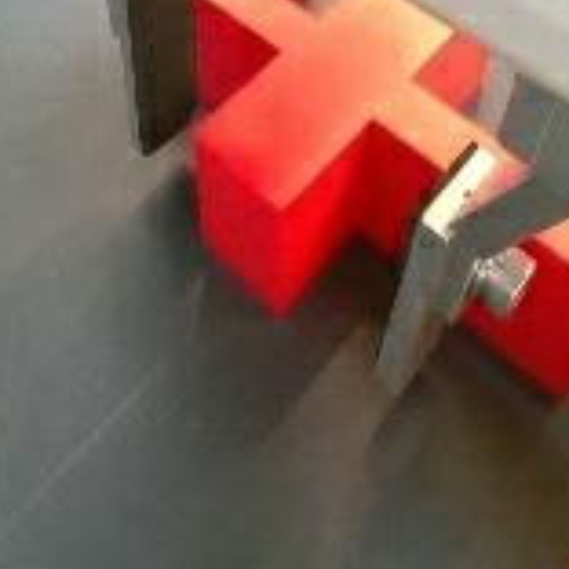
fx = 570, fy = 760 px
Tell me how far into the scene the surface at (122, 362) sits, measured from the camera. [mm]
~144 millimetres
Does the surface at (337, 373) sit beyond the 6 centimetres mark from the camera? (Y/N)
Y
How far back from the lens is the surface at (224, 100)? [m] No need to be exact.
~0.19 metres
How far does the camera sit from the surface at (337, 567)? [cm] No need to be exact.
~12 centimetres
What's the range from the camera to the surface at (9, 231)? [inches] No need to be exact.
~6 inches
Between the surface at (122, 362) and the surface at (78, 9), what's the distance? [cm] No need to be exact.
~13 centimetres
